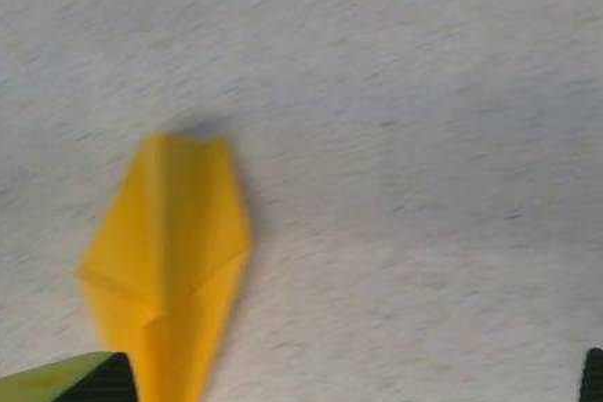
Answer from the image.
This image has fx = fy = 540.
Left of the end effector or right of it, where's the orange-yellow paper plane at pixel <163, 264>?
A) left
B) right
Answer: A
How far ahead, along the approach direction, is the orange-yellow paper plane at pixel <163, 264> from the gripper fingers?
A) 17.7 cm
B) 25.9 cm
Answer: A
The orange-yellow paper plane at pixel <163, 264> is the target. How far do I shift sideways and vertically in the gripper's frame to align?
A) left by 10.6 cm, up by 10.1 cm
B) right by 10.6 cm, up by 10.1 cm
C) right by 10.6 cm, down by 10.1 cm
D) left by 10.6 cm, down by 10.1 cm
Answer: D
